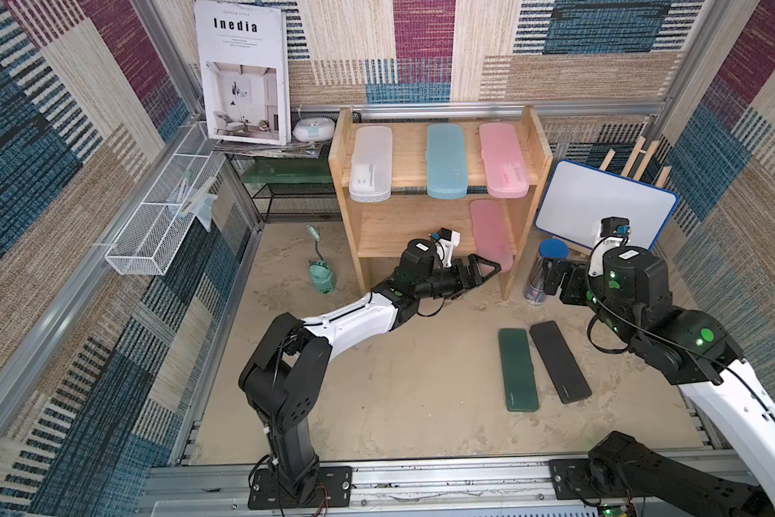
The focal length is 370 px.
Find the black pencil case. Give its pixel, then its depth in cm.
(550, 344), 94.1 cm
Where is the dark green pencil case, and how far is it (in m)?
(520, 393), 0.847 m
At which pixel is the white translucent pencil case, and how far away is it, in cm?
(370, 175), 67.6 cm
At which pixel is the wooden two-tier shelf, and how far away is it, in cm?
(394, 181), 69.7 cm
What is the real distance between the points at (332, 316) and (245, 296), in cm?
60.6
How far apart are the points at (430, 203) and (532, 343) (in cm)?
44.2
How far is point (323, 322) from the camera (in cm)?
52.6
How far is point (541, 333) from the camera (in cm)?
96.2
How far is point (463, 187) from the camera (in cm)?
65.5
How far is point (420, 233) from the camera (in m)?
0.91
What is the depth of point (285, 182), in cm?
97.0
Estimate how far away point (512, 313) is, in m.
1.01
